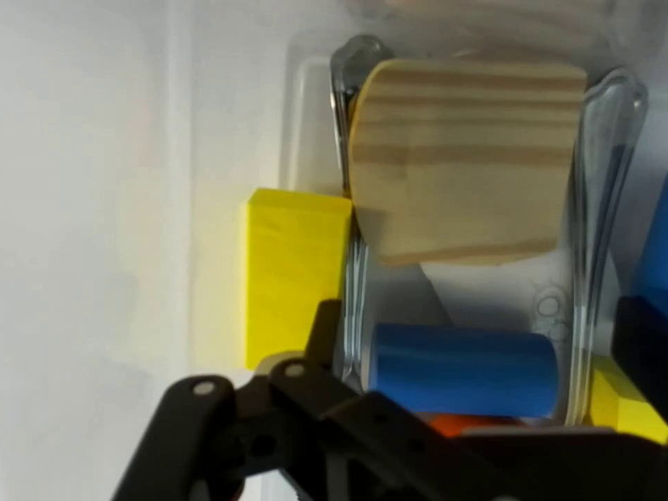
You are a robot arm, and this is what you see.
> If I poke the translucent tote on its right side, will it slide toward the centre of the photo?
no
> Is a rightward sweep from the image centre the one that risks meeting the translucent tote?
no
> When adding a border on one side to centre the blue cylindrical block near <463, 368>, which side gets the border, left or right?
right
> If the yellow block near <296, 272> rolls and bumps the blue cylindrical block near <463, 368>, does the blue cylindrical block near <463, 368> get pushed right or left as the camera sees it?
right
